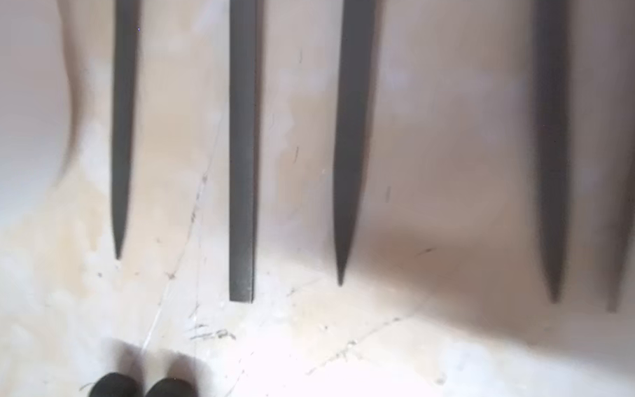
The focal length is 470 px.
Find the distance between the point at (383, 26) and the camera. I need it in centimetres. Roughly is fine. Leave out the unit.
Answer:
12
Find the distance between the point at (291, 308) and the camera. I need it in centimetres. Roughly is fine. Leave out the unit.
Answer:
14
Find the distance between the point at (605, 99) and the camera. I need it in centimetres. Roughly is fine. Leave out the unit.
Answer:
11
Find the distance between the point at (243, 164) and the camera. I need it in centimetres. Roughly is fine. Leave out the unit.
Answer:
13
Find the distance between the point at (373, 14) and the camera. I need it in centimetres. Roughly is fine. Leave out the unit.
Answer:
12
Find the distance between the point at (321, 102) and the camera. I need it in centimetres. Roughly is fine. Leave out the unit.
Answer:
13
Let me know the depth of the point at (336, 88). I need it in centimetres. Roughly is fine. Leave out the unit.
Answer:
13
distance from the point at (605, 99) to the point at (291, 308)? I need it in centimetres. Roughly is fine. Leave out the unit.
Answer:
9
